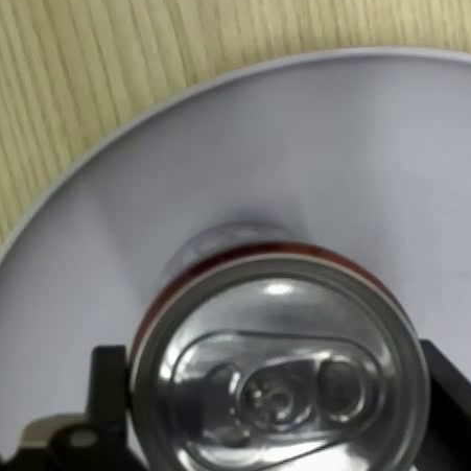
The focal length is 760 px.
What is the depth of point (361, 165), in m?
0.233
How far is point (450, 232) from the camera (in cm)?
23.5
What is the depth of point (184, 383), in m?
0.149
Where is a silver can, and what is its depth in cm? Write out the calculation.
Location: (280, 392)
Edge pixels: (143, 319), (415, 453)
Apparent size = sqrt((415 - 143)^2 + (453 - 319)^2) = 303 px
Physical size ≈ 5.8 cm
Distance = focal length * physical size / apparent size = 760 * 5.8 / 303 = 14.5 cm
